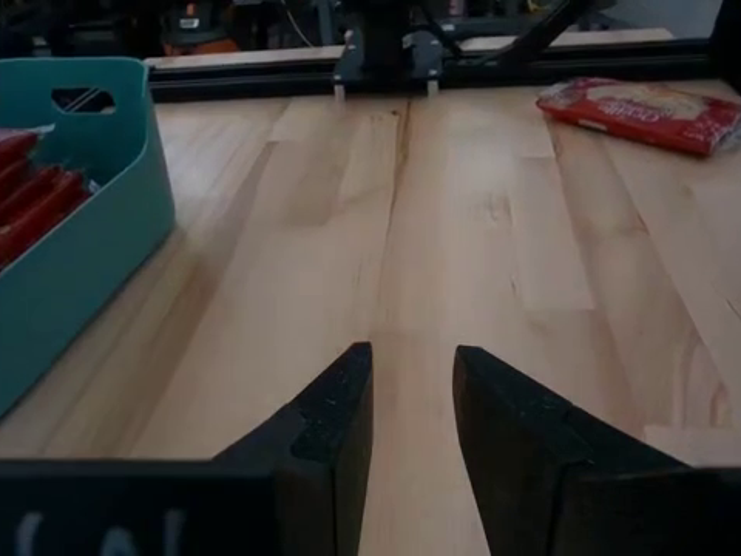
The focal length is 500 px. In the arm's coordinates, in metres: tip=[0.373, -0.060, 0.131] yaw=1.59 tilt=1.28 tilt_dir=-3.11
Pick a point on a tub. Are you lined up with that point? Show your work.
Tub: pixel (48, 294)
Where the gripper would land if lowered vertically: below the picture
Error right in the picture ~ -0.199 m
Error up in the picture ~ 0.144 m
Picture right, in the arm's axes = (cos(yaw), sin(yaw)) = (cos(1.59), sin(1.59)) = (-0.019, 1.000)
Picture up, in the arm's axes = (-sin(yaw), cos(yaw)) = (-1.000, -0.019)
Move = error right * picture right + error up * picture up = -0.199 * (-0.019, 1.000) + 0.144 * (-1.000, -0.019) = (-0.140, -0.202) m
Goal = tip + move = (0.373, -0.060) + (-0.140, -0.202) = (0.233, -0.262) m
Length of the move = sqrt((-0.140)**2 + (-0.202)**2) = 0.246 m
Lined up (within 0.02 m)? 0.246 >= 0.02, so no
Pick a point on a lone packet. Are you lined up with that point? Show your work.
Lone packet: pixel (642, 111)
Where the gripper would land if lowered vertically: below the picture
Error right in the picture ~ 0.227 m
Error up in the picture ~ 0.379 m
Picture right, in the arm's axes = (cos(yaw), sin(yaw)) = (cos(1.59), sin(1.59)) = (-0.019, 1.000)
Picture up, in the arm's axes = (-sin(yaw), cos(yaw)) = (-1.000, -0.019)
Move = error right * picture right + error up * picture up = 0.227 * (-0.019, 1.000) + 0.379 * (-1.000, -0.019) = (-0.383, 0.220) m
Goal = tip + move = (0.373, -0.060) + (-0.383, 0.220) = (-0.010, 0.160) m
Length of the move = sqrt((-0.383)**2 + 0.220**2) = 0.442 m
Lined up (within 0.02 m)? 0.442 >= 0.02, so no
